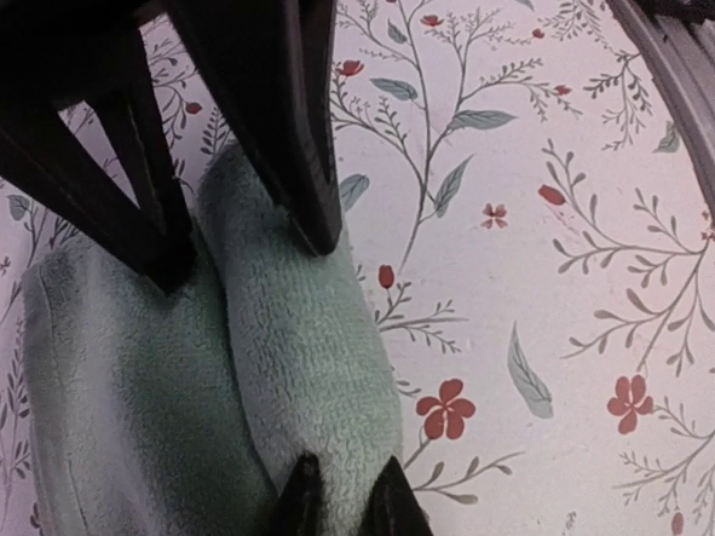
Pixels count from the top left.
Q1. Give me the depth of the towel @ [307, 341]. Report lengths in centimetres. Return JSON.
A1. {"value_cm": 8.9}

Q2. Checking: how far is the surface at [97, 330] from my camera right now? Report lengths in centimetres. Return JSON.
A2. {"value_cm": 12.4}

Q3. Can you tell how far the surface at [488, 379] is from the camera? Report lengths in centimetres. Return JSON.
A3. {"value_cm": 12.1}

Q4. Which is closer: the surface at [93, 194], the surface at [623, 404]? Return JSON.
A4. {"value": "surface at [93, 194]"}

Q5. For this image, determine the depth of the surface at [52, 488]. Report lengths in centimetres. Return JSON.
A5. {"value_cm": 11.3}

Q6. Could you work out the distance between the surface at [52, 488] and the towel @ [307, 341]? Report lengths in centimetres. Return JSON.
A6. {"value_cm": 12.8}

Q7. Estimate the true distance between the surface at [488, 379] and the surface at [349, 403]. Report lengths in centimetres. Return JSON.
A7. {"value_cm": 5.6}

Q8. How much distance separates the camera from the surface at [349, 403]? Report lengths in centimetres. Return JSON.
A8. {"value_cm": 8.5}

